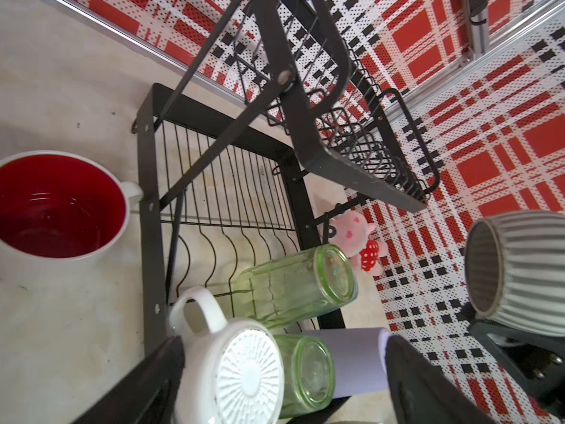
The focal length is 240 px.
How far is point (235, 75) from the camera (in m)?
0.556
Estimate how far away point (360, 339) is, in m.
0.295
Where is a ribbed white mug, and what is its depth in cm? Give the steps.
Position in the image: (540, 267)
Edge pixels: (527, 331), (553, 212)
Span in the image = sqrt((553 - 527)^2 + (331 - 212)^2) = 122 px
True span: about 9.4 cm
Depth = focal length * true span / span in the image = 240 * 9.4 / 122 = 18.5 cm
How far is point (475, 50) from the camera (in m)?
0.585
